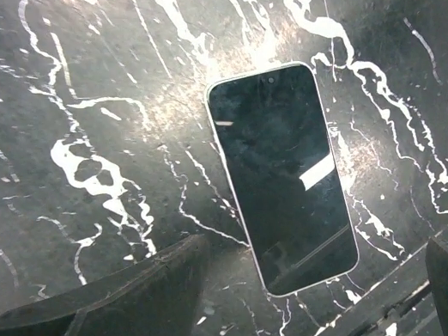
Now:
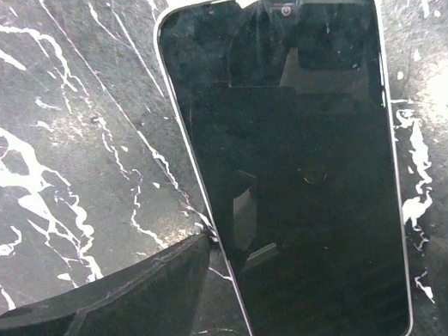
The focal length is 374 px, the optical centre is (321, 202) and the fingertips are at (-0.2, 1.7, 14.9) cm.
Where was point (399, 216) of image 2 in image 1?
[342, 191]
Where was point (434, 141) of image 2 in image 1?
[350, 142]
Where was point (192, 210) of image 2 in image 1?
[219, 197]
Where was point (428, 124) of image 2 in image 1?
[345, 133]
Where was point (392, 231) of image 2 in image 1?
[342, 203]
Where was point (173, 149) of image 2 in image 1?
[207, 158]
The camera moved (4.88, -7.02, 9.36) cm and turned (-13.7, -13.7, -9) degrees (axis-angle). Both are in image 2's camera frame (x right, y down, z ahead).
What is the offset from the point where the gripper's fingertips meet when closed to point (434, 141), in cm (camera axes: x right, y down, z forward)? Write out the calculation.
Same point in image 1: (350, 142)
Lens distortion: small
Without the rotation = (350, 142) rotated by (13.7, 13.7, 9) degrees = (467, 52)
Parallax in y = 52 - 141 = -89 px
Pixels from centre = 52 - 202 = -150 px
Depth = (focal length · move down - pixels from centre · move ahead) / parallax = (374 · (-7.02) - (-150) · 9.36) / (-89) = (-2625.48 - (-1404)) / (-89) = -1221.48 / (-89) = 13.7 cm
Right of the camera = (x - centre x) · depth / focal length = (434 - 321) · 13.7 / 374 = 4.1 cm
Down from the camera = (y - centre y) · depth / focal length = (141 - 202) · 13.7 / 374 = -2.2 cm
Offset = (right, down, depth) - fingertips = (4.1, -2.2, 13.7) - (-0.2, 1.7, 14.9) = (4.3, -3.9, -1.2) cm
Between the fingers? no
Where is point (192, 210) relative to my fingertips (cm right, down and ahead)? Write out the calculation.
Same point in image 1: (219, 197)
Lens distortion: small
Without the rotation = (219, 197) rotated by (13.7, 13.7, 9) degrees = (318, 98)
Parallax in x = 318 - 192 = 126 px
Pixels from centre = 318 - 321 = -3 px
Depth = (focal length · move right - pixels from centre · move ahead) / parallax = (374 · 4.88 - (-3) · 9.36) / 126 = (1825.12 - (-28.08)) / 126 = 1853.2 / 126 = 14.7 cm
Right of the camera = (x - centre x) · depth / focal length = (192 - 321) · 14.7 / 374 = -5.1 cm
Down from the camera = (y - centre y) · depth / focal length = (210 - 202) · 14.7 / 374 = 0.3 cm
Offset = (right, down, depth) - fingertips = (-5.1, 0.3, 14.7) - (-0.2, 1.7, 14.9) = (-4.9, -1.4, -0.2) cm
Between the fingers? maybe
